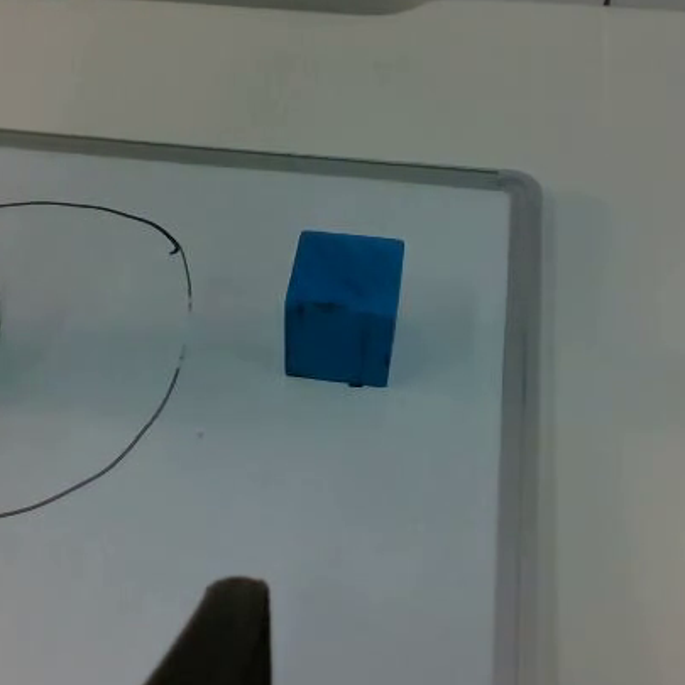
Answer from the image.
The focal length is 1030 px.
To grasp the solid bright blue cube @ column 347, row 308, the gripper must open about 1.9 inches.
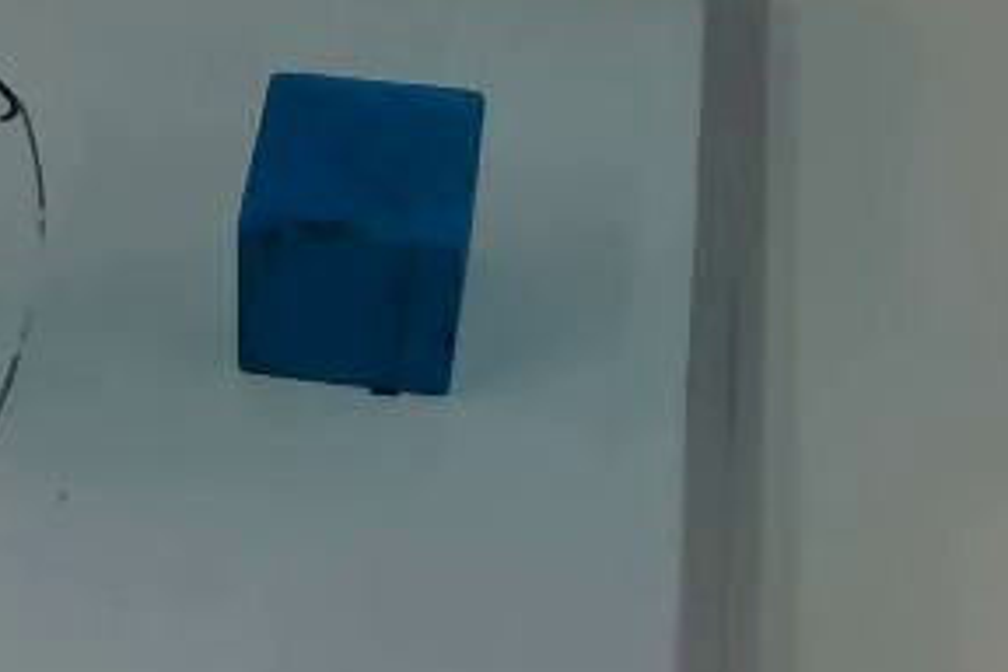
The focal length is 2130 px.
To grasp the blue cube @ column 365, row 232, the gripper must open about 1.9 inches.
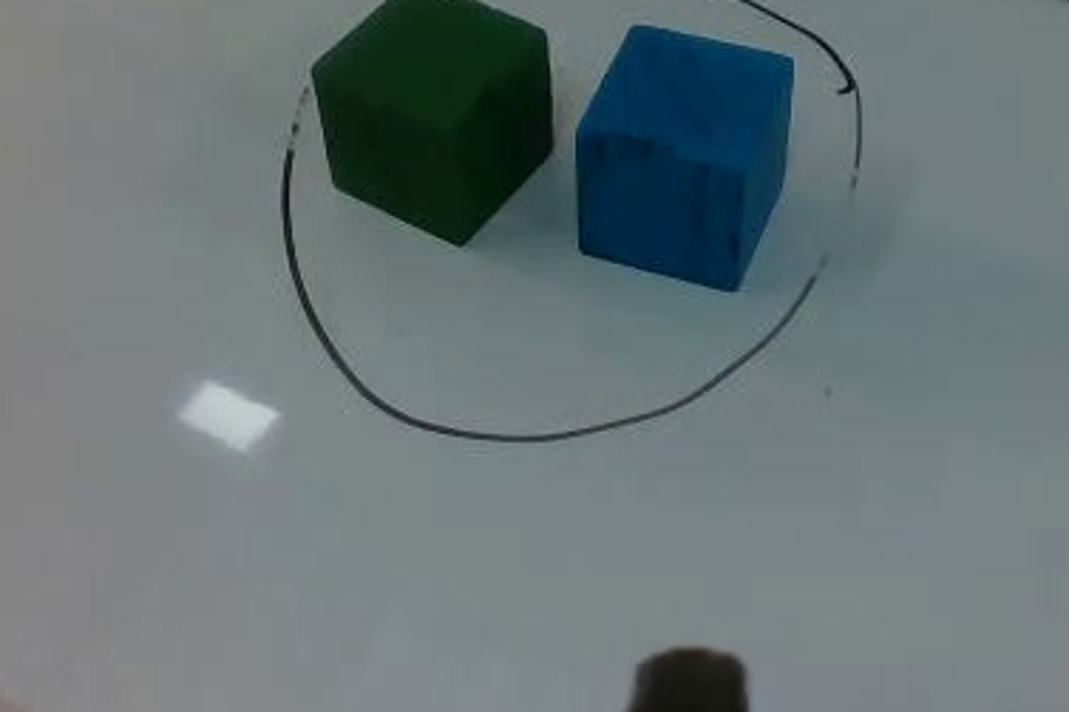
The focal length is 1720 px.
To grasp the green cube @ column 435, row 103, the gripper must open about 2.9 inches.
